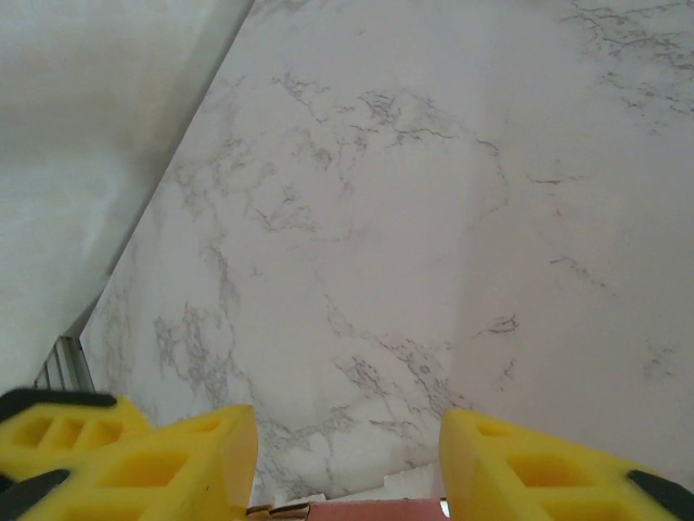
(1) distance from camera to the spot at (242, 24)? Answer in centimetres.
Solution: approximately 55.1 centimetres
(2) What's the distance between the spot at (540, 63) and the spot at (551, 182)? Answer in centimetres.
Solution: approximately 7.2 centimetres
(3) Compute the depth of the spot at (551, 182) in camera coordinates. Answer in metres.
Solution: approximately 0.199 metres
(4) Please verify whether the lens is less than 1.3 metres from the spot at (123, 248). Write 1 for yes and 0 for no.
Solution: 1
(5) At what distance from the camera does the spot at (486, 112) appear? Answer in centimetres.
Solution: approximately 23.6 centimetres
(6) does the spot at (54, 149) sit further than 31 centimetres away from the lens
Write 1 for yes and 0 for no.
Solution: 1
